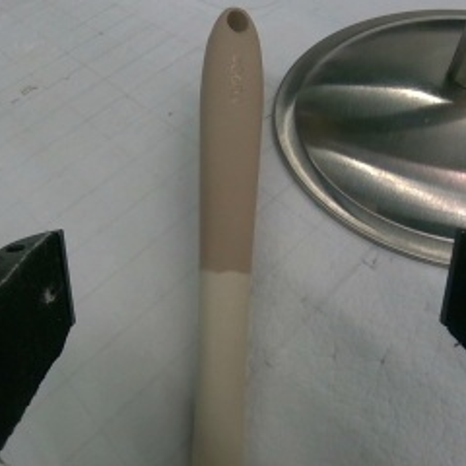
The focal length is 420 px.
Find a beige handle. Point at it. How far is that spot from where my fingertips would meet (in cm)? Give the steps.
Where the fingertips would meet: pixel (244, 256), depth ~ 11.2 cm
Beige handle: pixel (230, 199), depth ~ 13.3 cm
Ahead = object depth - fingertip depth = 13.3 - 11.2 = 2.1 cm
Right of the fingertips ~ -0.3 cm
Down from the fingertips ~ -1.7 cm
Total distance = sqrt(ahead**2 + right**2 + down**2) = sqrt(2.1**2 + (-0.3)**2 + (-1.7)**2) = 2.7 cm
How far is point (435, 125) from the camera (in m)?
0.159
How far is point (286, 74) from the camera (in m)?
0.196
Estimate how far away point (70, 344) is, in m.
0.137
